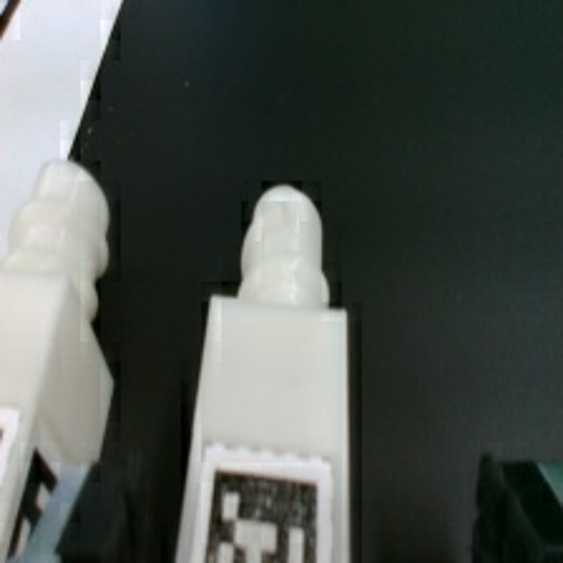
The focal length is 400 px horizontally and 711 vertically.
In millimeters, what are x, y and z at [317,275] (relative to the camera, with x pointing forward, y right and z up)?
(99, 8, 0)

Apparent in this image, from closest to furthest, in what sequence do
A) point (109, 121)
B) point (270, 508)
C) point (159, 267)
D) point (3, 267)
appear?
1. point (270, 508)
2. point (3, 267)
3. point (159, 267)
4. point (109, 121)

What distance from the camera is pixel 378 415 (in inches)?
4.30

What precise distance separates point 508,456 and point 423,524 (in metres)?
0.027

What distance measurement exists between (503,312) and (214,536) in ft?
0.312

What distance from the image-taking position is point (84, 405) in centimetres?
9.5

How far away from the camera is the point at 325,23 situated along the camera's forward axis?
16.5 centimetres

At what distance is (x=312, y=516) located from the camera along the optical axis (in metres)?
0.070

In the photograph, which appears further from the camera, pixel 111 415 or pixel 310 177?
pixel 310 177

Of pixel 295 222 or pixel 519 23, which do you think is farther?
pixel 519 23

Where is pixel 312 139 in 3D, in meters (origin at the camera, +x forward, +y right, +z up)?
(0.144, 0.010, 0.028)

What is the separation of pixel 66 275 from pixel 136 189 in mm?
51

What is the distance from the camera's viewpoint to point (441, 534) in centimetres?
9.9

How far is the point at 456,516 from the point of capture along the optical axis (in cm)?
10.0

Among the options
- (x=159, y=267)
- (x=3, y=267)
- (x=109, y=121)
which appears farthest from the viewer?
(x=109, y=121)

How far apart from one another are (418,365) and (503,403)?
23mm

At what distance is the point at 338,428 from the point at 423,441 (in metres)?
0.042

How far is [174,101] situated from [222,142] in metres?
0.023

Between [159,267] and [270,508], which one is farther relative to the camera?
[159,267]

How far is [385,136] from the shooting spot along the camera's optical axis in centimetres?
14.4

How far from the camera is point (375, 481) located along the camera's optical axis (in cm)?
10.3

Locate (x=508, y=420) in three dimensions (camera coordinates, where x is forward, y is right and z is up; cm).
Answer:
(10.9, 6.1, -2.2)

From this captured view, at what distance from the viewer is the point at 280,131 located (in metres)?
0.145
